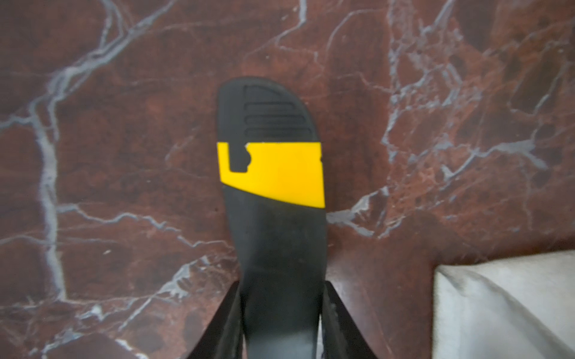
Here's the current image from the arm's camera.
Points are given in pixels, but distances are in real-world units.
The segment joining the spot at pixel (193, 85) and the spot at pixel (176, 240) has a length of 6.4 cm.
The z-distance from the camera to the spot at pixel (521, 34) is 8.5 cm.
From where the picture was taken, the art knife near (273, 173) is about 7.5 cm away.
The camera's distance to the spot at pixel (389, 137) comes out to 8.9 cm.
From the viewpoint of this photo, the spot at pixel (176, 240) is 9.2 cm away.
From where the picture was taken, the spot at pixel (275, 74) is about 8.3 cm away.
